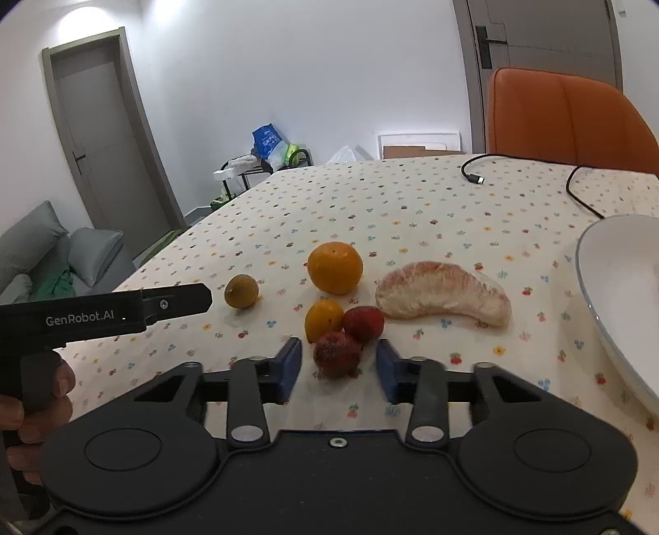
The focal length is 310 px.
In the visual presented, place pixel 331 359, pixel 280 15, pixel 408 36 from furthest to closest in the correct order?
pixel 280 15
pixel 408 36
pixel 331 359

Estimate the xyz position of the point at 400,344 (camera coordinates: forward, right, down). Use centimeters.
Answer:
(17.6, 3.6, 4.3)

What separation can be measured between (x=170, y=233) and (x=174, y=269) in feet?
8.475

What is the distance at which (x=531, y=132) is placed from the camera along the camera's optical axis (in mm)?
433

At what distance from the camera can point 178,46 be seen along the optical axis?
1.666 metres

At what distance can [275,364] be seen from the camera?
97mm

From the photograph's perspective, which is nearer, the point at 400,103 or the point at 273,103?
the point at 400,103

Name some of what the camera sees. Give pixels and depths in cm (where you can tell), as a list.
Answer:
- brown-green round fruit [241, 291]: 22.2 cm
- white plate [606, 288]
- peeled pomelo segment [444, 294]: 18.4 cm

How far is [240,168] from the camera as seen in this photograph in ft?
6.186

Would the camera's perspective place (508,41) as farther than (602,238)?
Yes

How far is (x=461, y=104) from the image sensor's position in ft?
4.378

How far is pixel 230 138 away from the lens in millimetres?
2032

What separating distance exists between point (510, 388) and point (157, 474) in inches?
3.46

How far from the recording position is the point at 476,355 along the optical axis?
0.509ft

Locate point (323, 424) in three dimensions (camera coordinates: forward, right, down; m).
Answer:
(0.142, -0.008, 0.077)

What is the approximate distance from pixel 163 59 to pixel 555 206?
2.826 meters

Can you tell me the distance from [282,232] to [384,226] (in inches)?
4.40

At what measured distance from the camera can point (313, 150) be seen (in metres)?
1.849
